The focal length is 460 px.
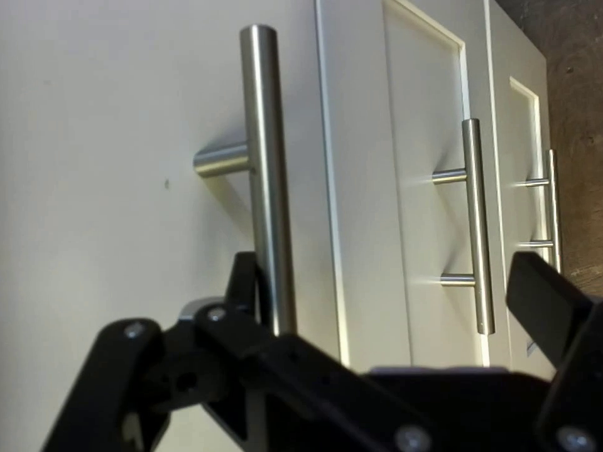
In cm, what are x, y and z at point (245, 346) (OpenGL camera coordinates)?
(-1.2, -2.6, -9.9)

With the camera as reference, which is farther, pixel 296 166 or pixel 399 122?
pixel 399 122

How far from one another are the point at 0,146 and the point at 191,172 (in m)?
0.06

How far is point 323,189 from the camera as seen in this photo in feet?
0.73

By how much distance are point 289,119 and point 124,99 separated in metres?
0.08

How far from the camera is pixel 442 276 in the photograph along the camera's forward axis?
0.34 metres

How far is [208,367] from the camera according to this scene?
4.48 inches

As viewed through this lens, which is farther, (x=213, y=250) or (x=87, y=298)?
(x=213, y=250)

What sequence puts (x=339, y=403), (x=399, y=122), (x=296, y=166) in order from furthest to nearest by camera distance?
(x=399, y=122)
(x=296, y=166)
(x=339, y=403)

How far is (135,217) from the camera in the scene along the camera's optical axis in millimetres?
141

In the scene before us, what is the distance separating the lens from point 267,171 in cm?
14.0

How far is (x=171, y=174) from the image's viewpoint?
0.501 feet

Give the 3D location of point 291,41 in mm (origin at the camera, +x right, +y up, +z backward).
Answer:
(-5, 83, -207)

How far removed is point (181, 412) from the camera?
151 mm

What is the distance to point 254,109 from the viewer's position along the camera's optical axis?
0.459 feet

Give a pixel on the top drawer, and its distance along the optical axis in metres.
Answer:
[79,208], 0.128 metres

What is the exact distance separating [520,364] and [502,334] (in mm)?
77

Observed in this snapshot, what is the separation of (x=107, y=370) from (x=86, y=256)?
46 millimetres
